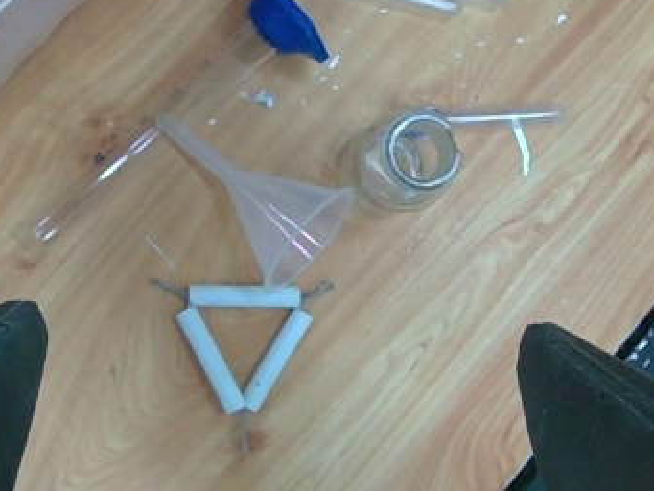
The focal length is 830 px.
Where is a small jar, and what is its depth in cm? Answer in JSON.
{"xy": [411, 158], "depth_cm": 37.0}
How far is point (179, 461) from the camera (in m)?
0.410
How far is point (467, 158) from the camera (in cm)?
43.3
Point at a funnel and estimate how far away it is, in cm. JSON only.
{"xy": [292, 211], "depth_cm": 39.7}
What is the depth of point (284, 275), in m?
0.412
